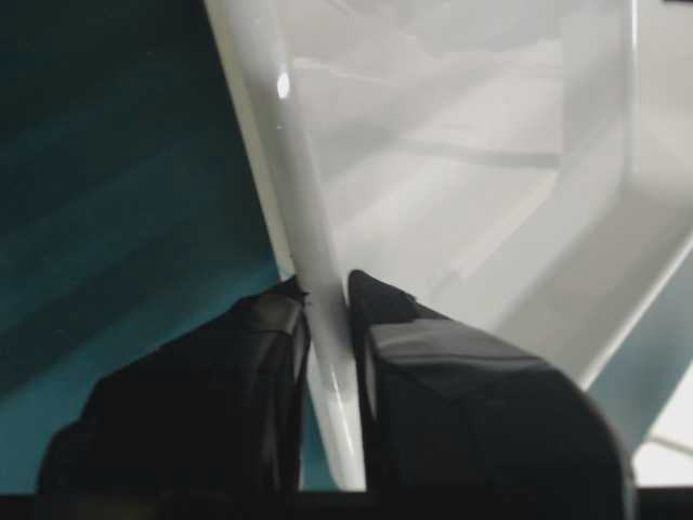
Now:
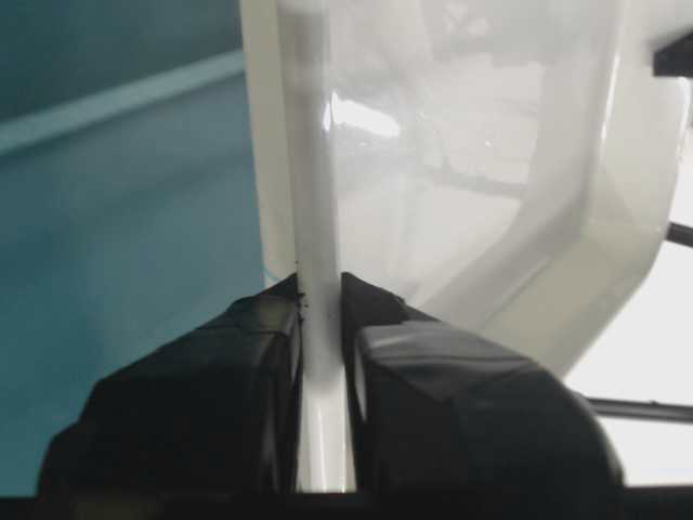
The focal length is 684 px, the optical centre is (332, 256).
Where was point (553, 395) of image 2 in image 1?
on the gripper
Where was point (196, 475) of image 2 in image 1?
on the gripper
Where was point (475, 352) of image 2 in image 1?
on the gripper
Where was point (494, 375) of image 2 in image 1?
on the gripper
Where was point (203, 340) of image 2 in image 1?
on the gripper
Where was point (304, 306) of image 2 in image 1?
moved
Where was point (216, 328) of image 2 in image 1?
on the gripper
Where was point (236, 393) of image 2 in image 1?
on the gripper
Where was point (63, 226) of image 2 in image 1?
hidden
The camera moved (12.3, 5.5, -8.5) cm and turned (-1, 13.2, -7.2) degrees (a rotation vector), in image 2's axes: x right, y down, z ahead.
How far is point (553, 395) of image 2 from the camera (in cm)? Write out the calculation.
Match in image 1: it moves with the camera, so can't triangulate
Depth ≈ 8.1 cm
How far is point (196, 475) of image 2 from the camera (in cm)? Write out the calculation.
Match in image 1: it moves with the camera, so can't triangulate
Depth ≈ 7.0 cm
